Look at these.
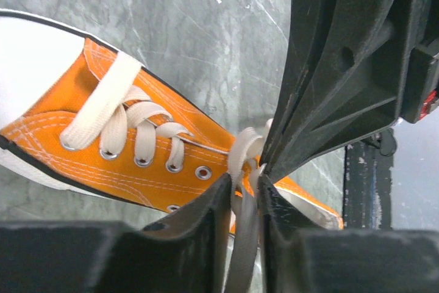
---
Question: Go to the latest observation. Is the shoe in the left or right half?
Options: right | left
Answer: left

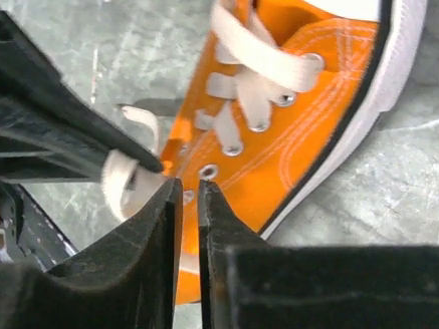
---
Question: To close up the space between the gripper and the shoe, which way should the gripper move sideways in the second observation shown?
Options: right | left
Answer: right

